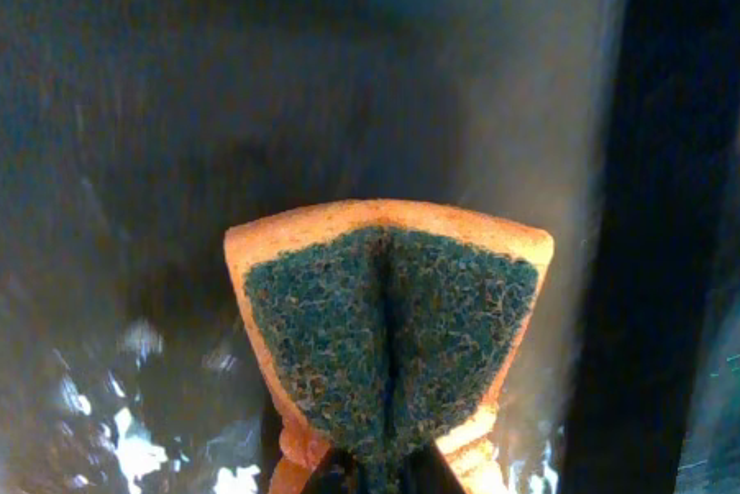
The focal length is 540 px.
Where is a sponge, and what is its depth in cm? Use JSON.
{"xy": [386, 286], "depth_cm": 8.9}
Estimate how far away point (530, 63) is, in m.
0.124
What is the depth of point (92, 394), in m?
0.113
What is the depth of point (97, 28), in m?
0.102
